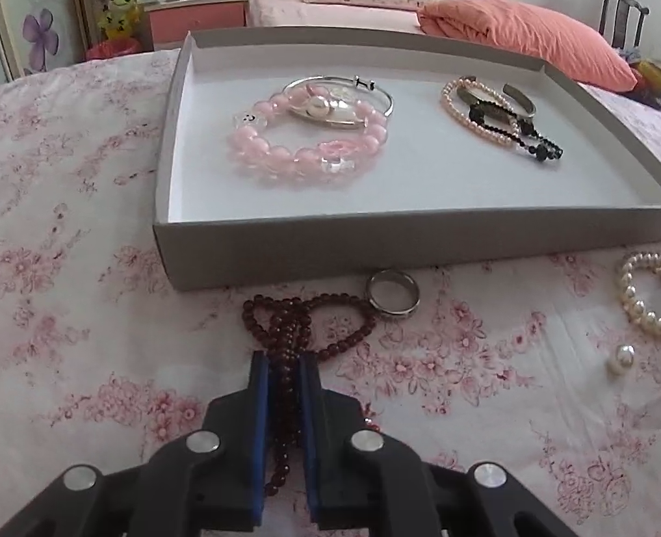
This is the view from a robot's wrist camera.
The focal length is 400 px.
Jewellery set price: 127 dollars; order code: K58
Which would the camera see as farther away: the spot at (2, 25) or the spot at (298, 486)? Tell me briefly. The spot at (2, 25), I'd say.
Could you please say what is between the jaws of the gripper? A strand of small dark red beads is between the gripper's jaws.
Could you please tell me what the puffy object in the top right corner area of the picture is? It is a salmon-pink pillow.
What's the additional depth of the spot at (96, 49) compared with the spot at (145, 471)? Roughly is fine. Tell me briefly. 1361 mm.
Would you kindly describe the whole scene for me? A shallow grey box with a white interior holds several bracelets, including a pink beaded one, on a white cloth with a pink floral pattern. In front of it are a dark red beaded strand, a silver-coloured ring and some pearl-like beads, with a black gripper reaching in from the bottom. A pink pillow and some furniture can be seen in the background.
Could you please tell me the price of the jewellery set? 127 dollars
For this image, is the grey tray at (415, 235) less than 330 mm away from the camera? Yes
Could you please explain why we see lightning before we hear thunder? Light travels much faster than sound, so the flash reaches us first.
